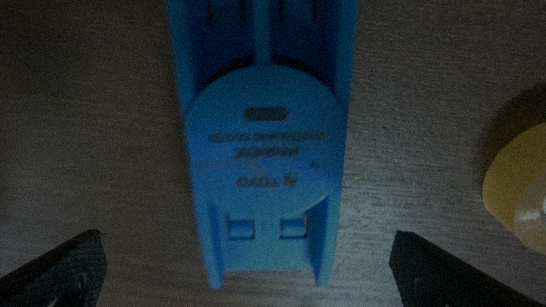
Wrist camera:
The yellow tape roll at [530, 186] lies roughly 107 mm from the fingertips.
